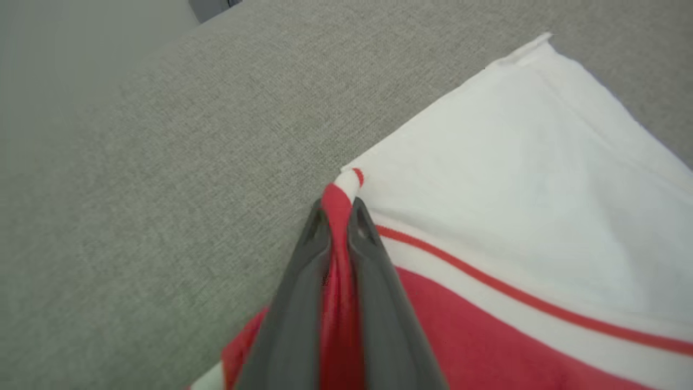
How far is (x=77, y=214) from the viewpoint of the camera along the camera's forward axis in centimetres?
9.8

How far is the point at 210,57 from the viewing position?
0.13m

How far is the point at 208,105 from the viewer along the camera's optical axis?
0.12 meters

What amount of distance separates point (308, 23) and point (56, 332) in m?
0.16

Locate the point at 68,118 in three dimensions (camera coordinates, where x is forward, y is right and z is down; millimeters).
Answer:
(120, -132, -34)

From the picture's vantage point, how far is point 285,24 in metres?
0.13

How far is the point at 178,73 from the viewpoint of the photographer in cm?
12.5

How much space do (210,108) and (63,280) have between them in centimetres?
8.3

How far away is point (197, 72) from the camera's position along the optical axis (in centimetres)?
12.5

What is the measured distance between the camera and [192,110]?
0.12 m

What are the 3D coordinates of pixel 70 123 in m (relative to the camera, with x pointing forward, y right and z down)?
(0.118, -0.129, -0.032)

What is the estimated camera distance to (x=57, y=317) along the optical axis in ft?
0.28

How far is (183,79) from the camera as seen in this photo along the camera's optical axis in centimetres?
12.3

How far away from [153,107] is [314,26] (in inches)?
3.37

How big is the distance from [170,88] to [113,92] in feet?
0.10

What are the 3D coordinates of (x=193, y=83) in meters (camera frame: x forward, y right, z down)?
(0.122, -0.071, -0.050)
